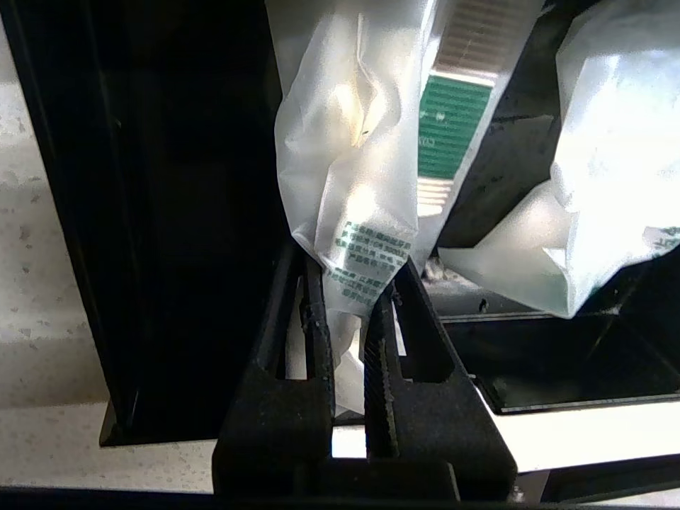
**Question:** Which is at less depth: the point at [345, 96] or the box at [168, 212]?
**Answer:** point at [345, 96]

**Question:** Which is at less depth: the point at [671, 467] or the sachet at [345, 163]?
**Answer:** sachet at [345, 163]

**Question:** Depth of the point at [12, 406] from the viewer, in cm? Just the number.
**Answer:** 18.7

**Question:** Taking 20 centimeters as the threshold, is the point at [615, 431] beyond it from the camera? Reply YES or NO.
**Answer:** YES

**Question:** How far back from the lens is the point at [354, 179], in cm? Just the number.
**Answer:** 10.3

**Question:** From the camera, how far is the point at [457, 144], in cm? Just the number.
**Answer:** 13.8

